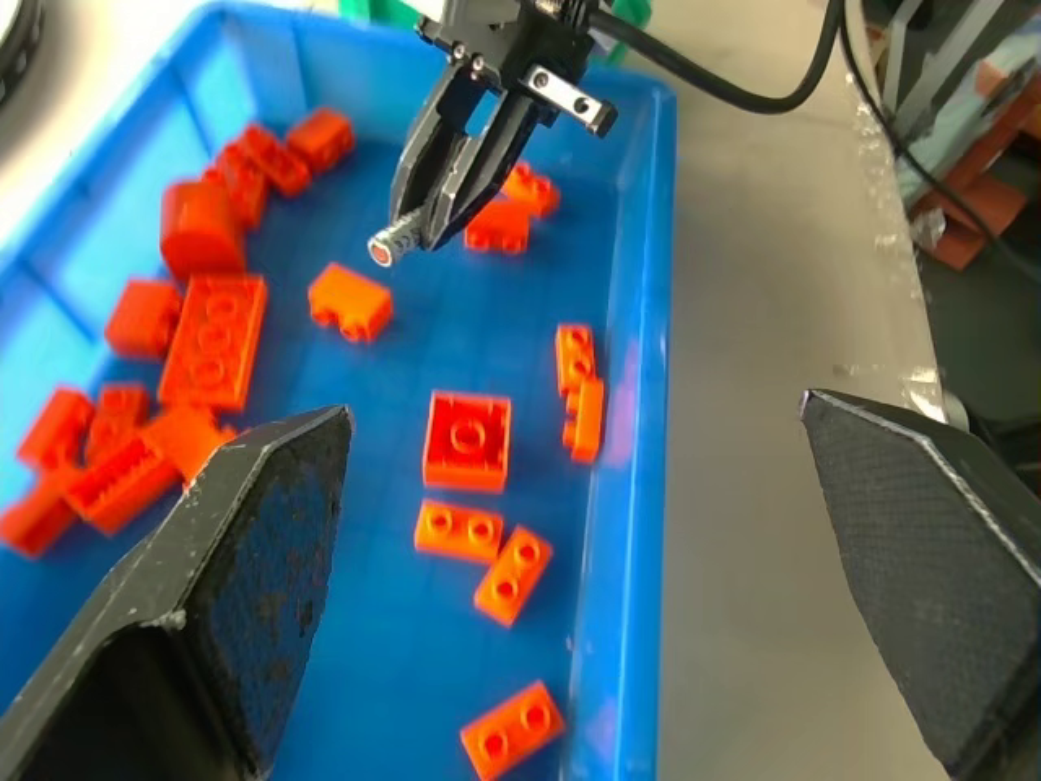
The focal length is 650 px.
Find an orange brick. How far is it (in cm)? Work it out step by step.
Location: (518, 568)
Edge pixels: (490, 614), (537, 537)
Apparent size = sqrt((537 - 490)^2 + (614 - 537)^2) = 90 px
True size ≈ 3.0 cm
Depth = focal length * true size / apparent size = 650 * 3.0 / 90 = 21.7 cm
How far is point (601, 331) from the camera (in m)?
0.279
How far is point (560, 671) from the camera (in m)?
0.209
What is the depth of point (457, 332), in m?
0.272
